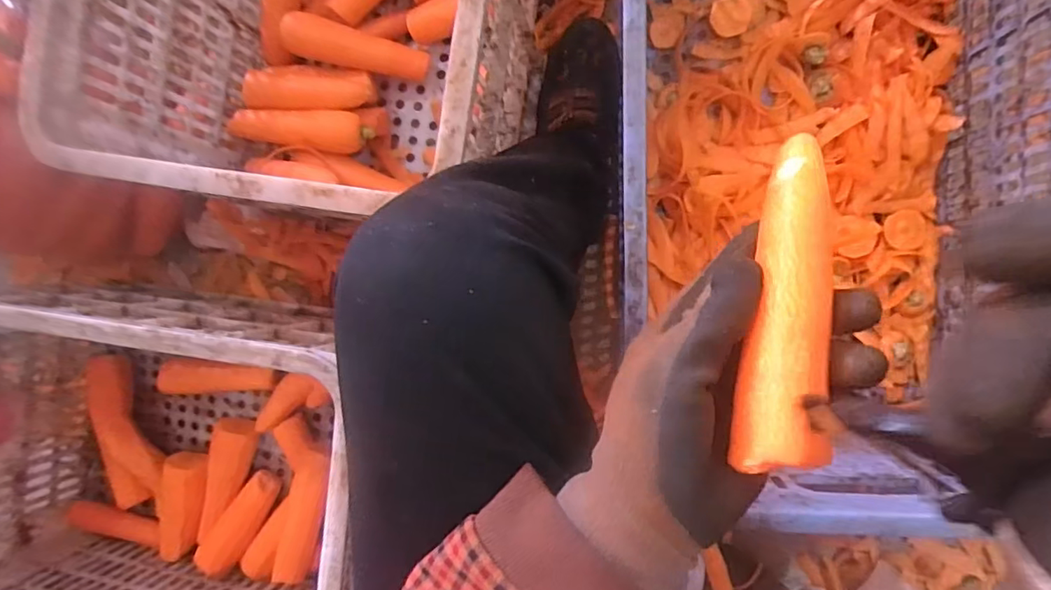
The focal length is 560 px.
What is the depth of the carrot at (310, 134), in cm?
62.0
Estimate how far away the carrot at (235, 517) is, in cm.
67.3
